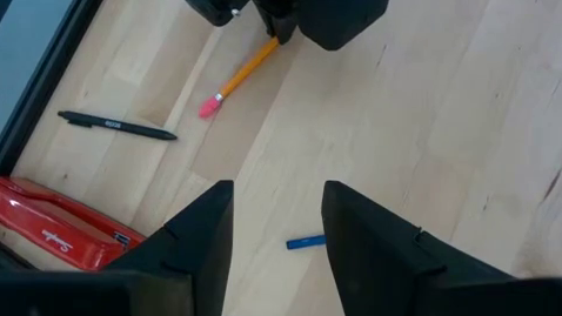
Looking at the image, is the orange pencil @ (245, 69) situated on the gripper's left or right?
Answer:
Left.
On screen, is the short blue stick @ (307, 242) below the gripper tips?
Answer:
Yes.
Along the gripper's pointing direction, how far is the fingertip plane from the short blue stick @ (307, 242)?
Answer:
Roughly 18.7 centimetres.
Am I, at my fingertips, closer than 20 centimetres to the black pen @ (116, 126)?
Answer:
No.
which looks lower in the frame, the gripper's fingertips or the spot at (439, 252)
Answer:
The spot at (439, 252).
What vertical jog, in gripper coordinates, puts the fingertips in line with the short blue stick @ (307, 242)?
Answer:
Down by 14.9 centimetres.
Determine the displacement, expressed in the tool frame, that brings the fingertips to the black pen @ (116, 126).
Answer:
Left by 14.7 centimetres, then down by 7.3 centimetres, then forward by 28.3 centimetres.
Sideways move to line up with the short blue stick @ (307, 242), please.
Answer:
Right by 4.4 centimetres.
